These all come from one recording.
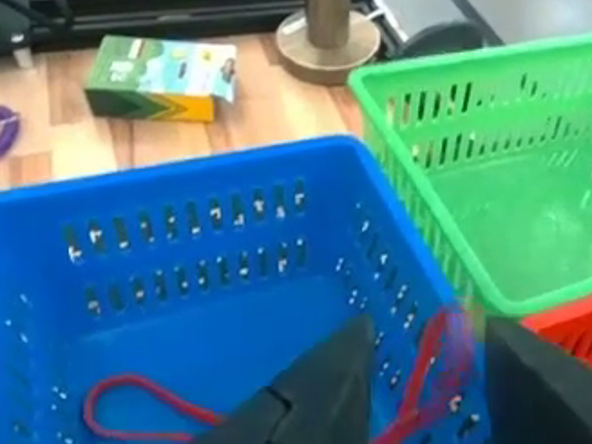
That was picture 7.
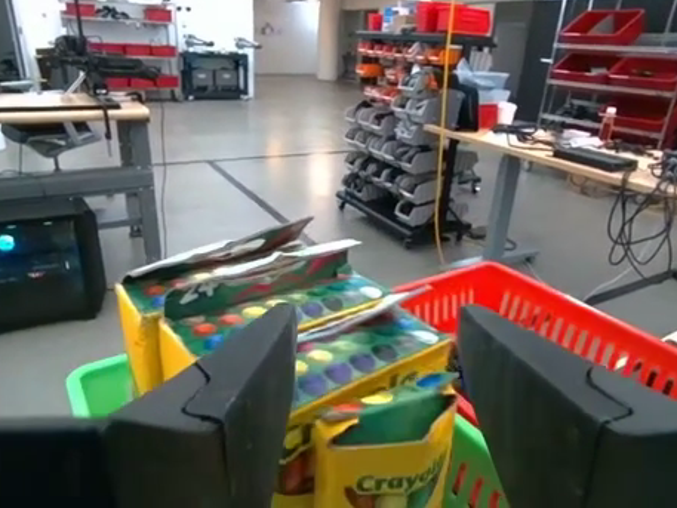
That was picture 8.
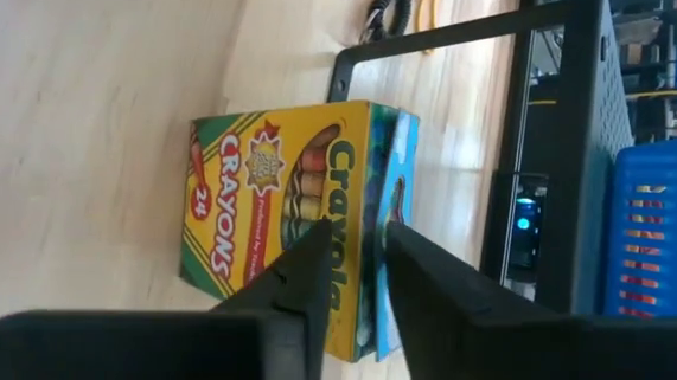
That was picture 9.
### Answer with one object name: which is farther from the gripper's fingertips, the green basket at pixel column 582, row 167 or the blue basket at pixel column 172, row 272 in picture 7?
green basket

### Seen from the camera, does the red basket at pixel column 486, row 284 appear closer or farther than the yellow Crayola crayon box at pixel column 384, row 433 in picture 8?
farther

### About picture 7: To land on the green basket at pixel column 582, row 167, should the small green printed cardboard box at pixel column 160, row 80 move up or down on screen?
down

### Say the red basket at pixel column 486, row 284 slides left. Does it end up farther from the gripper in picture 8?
nope

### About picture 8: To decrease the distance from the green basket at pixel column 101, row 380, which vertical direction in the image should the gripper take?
down

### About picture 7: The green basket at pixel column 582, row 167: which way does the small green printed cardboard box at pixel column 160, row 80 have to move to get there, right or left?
right

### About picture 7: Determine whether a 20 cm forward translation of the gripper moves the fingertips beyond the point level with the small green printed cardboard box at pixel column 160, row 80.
nope

